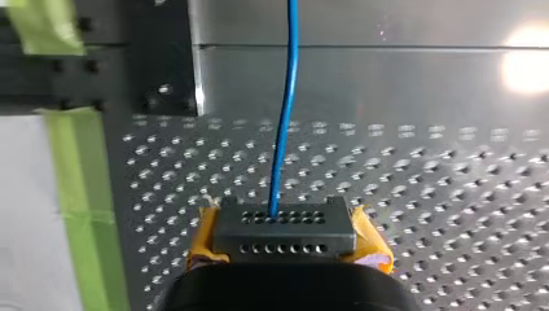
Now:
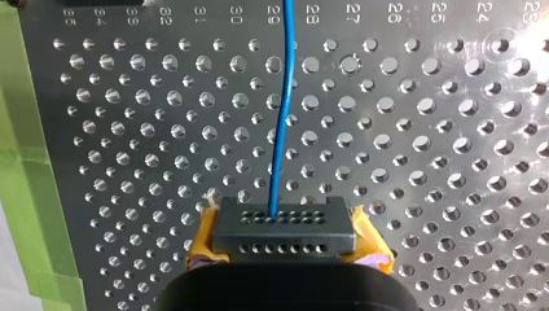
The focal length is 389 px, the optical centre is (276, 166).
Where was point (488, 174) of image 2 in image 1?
[444, 238]
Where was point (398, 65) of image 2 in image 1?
[379, 163]
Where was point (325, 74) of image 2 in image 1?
[328, 167]
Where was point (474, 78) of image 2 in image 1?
[431, 174]
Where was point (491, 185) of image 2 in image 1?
[446, 246]
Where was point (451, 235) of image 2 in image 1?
[419, 280]
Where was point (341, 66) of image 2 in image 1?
[340, 162]
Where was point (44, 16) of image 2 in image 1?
[120, 118]
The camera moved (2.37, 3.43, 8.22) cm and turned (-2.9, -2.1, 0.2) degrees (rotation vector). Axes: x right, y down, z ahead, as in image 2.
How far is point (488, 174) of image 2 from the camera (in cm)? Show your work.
In image 1: (444, 238)
Lens distortion: small
Corrected for the turn = (444, 238) rotated by (2.9, 2.1, -0.2) degrees = (460, 218)
Shift in y = 218 - 174 = 44 px
Pixels from centre = 218 - 166 = 52 px
Depth = (focal length * move down - pixels from centre * move ahead) / shift = (389 * 3.43 - 52 * 8.22) / 44 = (1334.27 - 427.44) / 44 = 906.83 / 44 = 20.6 cm
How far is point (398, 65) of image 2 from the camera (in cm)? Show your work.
In image 1: (379, 163)
Lens distortion: small
Corrected for the turn = (379, 163) rotated by (2.9, 2.1, -0.2) degrees = (395, 143)
Shift in y = 143 - 65 = 78 px
Pixels from centre = 143 - 166 = -23 px
Depth = (focal length * move down - pixels from centre * move ahead) / shift = (389 * 3.43 - (-23) * 8.22) / 78 = (1334.27 - (-189.06)) / 78 = 1523.33 / 78 = 19.5 cm
